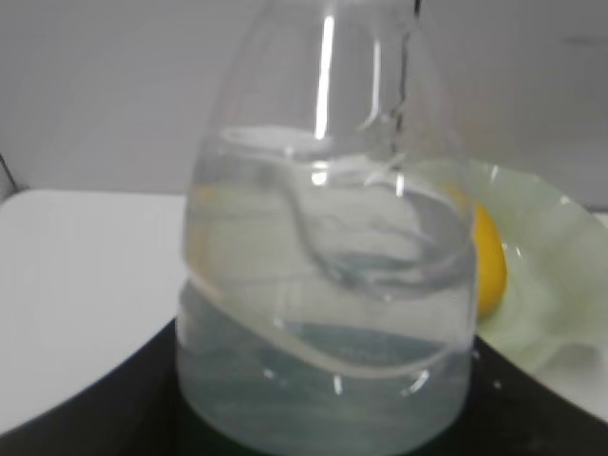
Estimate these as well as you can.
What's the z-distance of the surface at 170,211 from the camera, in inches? 17.9
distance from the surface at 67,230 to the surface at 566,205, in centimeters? 43.2
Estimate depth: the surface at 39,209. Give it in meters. 0.455
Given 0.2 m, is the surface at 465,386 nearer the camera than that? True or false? true
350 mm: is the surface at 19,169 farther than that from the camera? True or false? true
